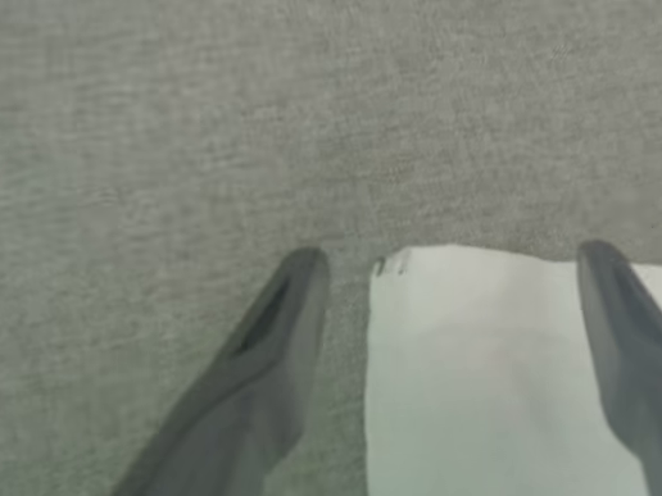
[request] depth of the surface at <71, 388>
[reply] 5.7 inches
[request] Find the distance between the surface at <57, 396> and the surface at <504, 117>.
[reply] 4.5 inches
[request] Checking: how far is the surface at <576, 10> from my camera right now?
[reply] 6.2 inches
